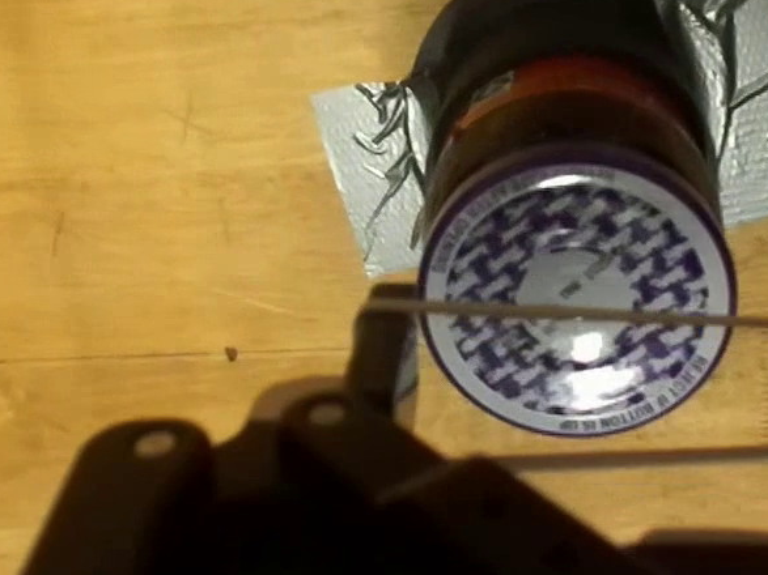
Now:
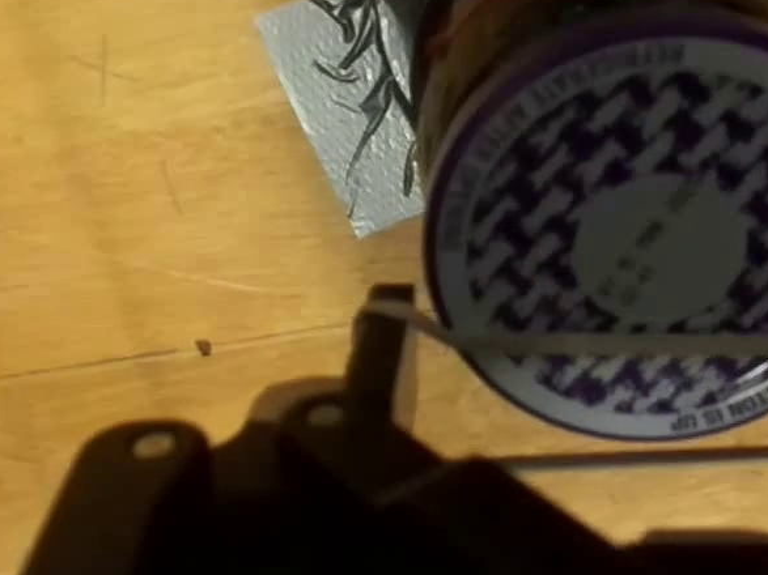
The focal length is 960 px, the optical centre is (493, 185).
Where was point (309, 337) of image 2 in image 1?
[317, 355]
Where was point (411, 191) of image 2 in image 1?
[415, 245]
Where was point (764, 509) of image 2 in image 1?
hidden
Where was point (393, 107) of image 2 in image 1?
[410, 178]
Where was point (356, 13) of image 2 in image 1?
[390, 102]
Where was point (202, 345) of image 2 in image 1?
[229, 351]
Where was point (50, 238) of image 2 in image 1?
[121, 249]
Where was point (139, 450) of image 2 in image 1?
on the gripper
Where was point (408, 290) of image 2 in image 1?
on the gripper
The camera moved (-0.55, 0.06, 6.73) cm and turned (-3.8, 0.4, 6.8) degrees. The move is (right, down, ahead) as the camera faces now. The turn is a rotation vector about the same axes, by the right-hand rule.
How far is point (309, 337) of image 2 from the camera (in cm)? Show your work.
Match in image 1: (317, 355)
Lens distortion: small
Without the rotation = (317, 355) rotated by (3.8, -0.4, -6.8) degrees = (329, 310)
Disparity in y = 310 − 337 = -27 px
Pixels from centre = 310 − 185 = 125 px
Depth = (focal length × move down − pixels from centre × move ahead) / disparity = (960 × 0.06 − 125 × 6.73) / (-27) = (57.6 − 841.25) / (-27) = -783.65 / (-27) = 29.0 cm
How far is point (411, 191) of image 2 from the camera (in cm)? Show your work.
Match in image 1: (415, 245)
Lens distortion: small
Without the rotation = (415, 245) rotated by (3.8, -0.4, -6.8) degrees = (412, 191)
Disparity in x = 412 − 411 = 1 px, too small to triangulate
Depth by eye ≈ 27.5 cm
